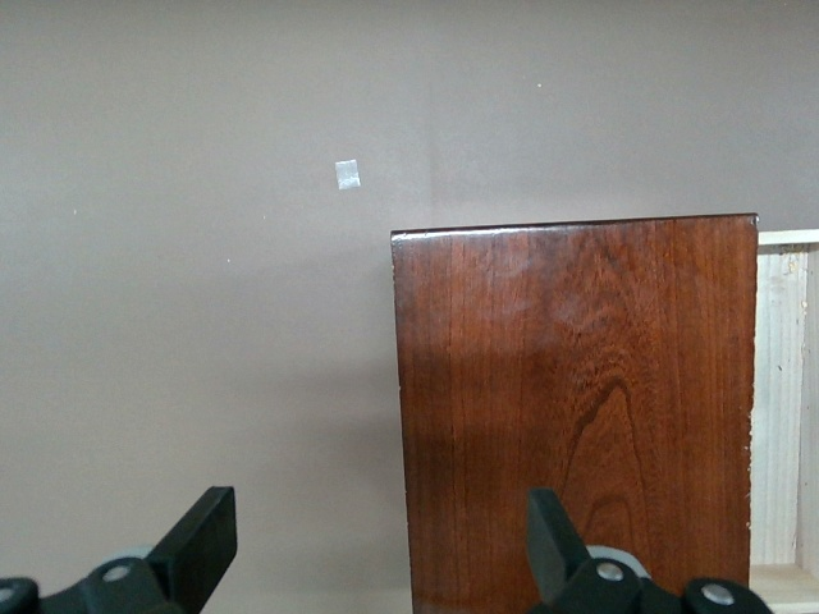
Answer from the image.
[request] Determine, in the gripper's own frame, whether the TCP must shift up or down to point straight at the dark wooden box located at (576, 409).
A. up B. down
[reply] B. down
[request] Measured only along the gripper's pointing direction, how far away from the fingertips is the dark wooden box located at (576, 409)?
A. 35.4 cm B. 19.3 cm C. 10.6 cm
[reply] B. 19.3 cm
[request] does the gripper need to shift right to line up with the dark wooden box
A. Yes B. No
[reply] A. Yes
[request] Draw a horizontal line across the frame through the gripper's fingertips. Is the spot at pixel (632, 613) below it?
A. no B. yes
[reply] B. yes
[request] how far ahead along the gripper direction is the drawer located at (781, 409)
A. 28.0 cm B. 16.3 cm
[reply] A. 28.0 cm
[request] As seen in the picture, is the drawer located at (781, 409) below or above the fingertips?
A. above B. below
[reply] A. above
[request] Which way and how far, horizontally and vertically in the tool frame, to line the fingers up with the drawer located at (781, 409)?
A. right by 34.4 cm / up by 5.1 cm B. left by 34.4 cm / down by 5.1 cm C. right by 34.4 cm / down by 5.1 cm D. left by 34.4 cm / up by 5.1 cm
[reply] C. right by 34.4 cm / down by 5.1 cm
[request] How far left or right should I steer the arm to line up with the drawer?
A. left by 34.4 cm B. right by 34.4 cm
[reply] B. right by 34.4 cm
